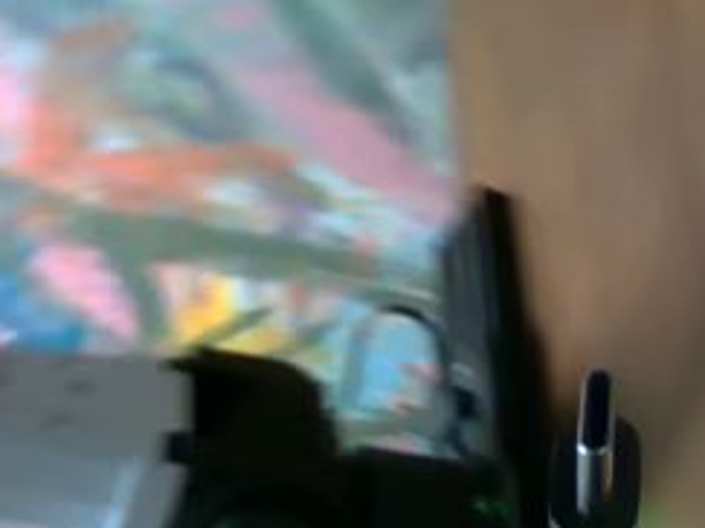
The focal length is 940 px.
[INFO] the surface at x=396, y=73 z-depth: 956 mm.
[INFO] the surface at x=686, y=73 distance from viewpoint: 408 mm.
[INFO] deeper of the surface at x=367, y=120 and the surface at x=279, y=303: The surface at x=279, y=303.
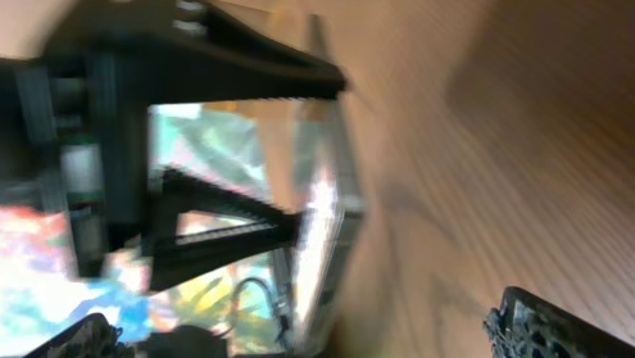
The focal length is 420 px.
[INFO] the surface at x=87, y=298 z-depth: 1109 mm.
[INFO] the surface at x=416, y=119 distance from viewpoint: 314 mm.
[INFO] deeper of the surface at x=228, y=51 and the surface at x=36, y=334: The surface at x=36, y=334.
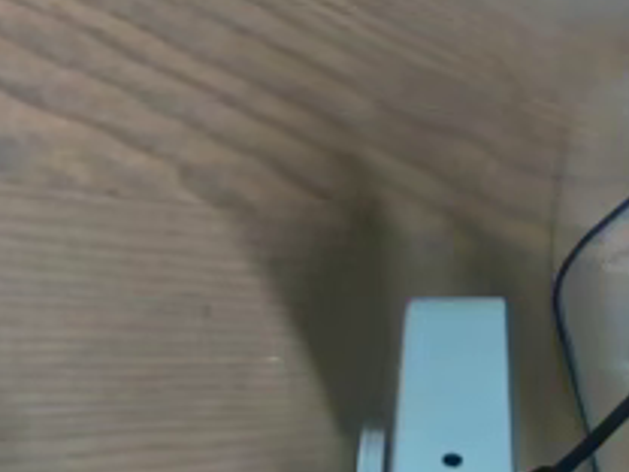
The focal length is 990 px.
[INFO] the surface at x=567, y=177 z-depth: 584 mm.
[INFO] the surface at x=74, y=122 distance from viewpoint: 312 mm.
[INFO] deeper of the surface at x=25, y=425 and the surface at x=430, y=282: The surface at x=430, y=282.
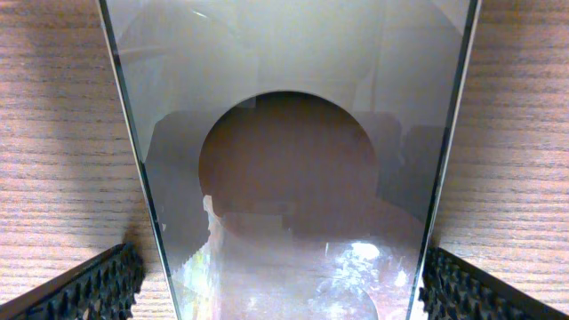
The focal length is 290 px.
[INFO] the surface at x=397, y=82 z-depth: 65 mm.
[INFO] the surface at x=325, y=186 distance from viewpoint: 78 mm.
